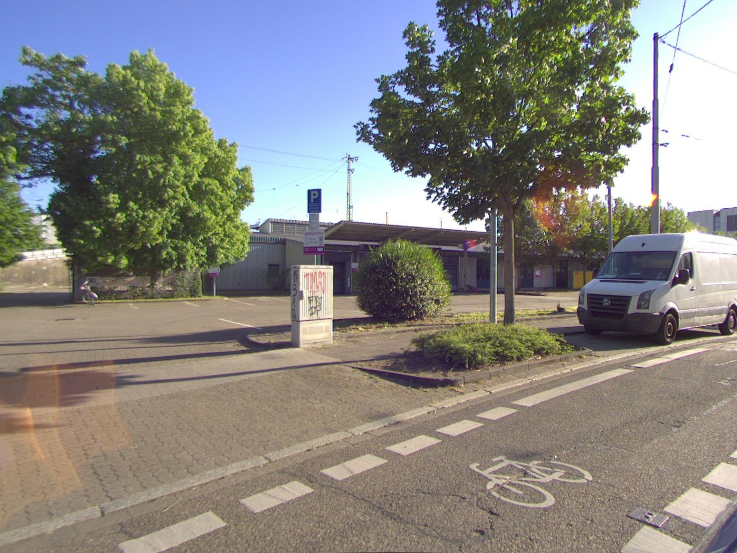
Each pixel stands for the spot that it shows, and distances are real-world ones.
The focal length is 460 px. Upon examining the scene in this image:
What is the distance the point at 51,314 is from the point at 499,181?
17.3 meters

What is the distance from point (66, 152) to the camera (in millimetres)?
27016

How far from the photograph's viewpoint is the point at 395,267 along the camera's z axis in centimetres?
1147

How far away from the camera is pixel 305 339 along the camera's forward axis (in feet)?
28.0

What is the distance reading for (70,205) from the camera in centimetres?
2361

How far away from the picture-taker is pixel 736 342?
9735 millimetres

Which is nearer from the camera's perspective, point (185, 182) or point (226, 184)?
point (185, 182)

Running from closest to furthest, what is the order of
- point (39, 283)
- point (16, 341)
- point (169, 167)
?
point (16, 341)
point (169, 167)
point (39, 283)

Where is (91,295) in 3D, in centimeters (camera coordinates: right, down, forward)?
(-1302, 85, 2230)

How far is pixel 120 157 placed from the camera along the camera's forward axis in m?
26.0

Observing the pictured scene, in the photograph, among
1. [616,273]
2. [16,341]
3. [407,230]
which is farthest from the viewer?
[407,230]

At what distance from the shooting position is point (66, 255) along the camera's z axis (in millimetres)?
26549

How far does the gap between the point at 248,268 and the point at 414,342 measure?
32.0 metres

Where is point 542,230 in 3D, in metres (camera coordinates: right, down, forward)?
(16.76, -4.22, 43.11)

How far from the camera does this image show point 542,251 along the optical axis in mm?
40384

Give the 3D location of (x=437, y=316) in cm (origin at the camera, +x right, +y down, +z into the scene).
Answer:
(190, 106, 1239)

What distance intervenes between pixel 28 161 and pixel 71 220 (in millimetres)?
3446

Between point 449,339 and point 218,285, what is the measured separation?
107 ft

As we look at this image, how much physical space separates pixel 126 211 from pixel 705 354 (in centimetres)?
2442

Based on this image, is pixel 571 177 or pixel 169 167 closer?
pixel 571 177

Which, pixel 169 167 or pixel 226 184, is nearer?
pixel 169 167

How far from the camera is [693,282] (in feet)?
34.3

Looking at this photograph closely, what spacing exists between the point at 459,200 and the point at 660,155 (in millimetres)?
12798
